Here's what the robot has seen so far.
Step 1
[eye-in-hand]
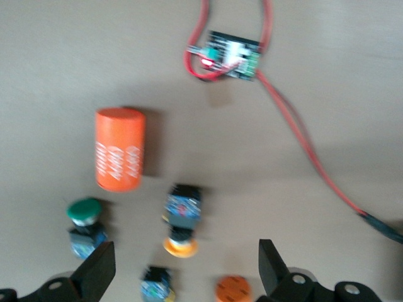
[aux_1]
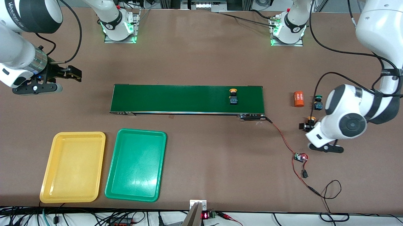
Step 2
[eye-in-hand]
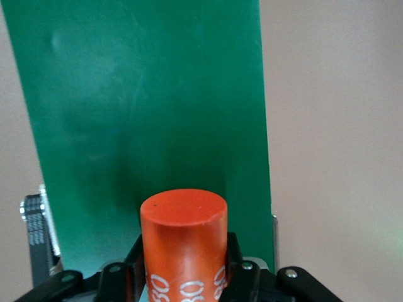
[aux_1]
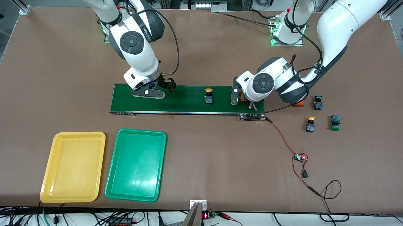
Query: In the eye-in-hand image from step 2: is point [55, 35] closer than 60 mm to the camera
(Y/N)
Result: N
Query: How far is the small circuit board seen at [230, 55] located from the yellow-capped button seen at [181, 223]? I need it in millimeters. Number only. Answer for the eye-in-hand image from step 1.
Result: 183
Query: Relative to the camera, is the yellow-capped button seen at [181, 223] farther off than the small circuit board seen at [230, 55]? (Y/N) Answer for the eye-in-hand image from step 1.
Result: Y
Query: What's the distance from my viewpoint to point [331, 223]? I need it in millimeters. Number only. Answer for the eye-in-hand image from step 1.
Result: 275
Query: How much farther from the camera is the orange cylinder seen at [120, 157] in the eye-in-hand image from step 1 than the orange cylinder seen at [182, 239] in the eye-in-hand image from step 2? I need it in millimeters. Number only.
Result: 135
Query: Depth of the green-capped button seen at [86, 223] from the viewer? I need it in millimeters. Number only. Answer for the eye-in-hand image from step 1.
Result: 300
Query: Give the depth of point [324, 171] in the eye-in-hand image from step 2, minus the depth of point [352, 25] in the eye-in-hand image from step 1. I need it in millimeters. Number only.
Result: 77
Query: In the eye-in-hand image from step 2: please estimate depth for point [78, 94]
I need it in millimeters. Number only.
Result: 142
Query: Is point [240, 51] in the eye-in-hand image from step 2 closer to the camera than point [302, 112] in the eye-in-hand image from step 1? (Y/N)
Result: Y
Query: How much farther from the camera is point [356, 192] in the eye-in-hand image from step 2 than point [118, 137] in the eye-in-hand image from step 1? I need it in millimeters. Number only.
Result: 65
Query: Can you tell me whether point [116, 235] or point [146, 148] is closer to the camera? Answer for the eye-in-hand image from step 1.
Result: point [146, 148]
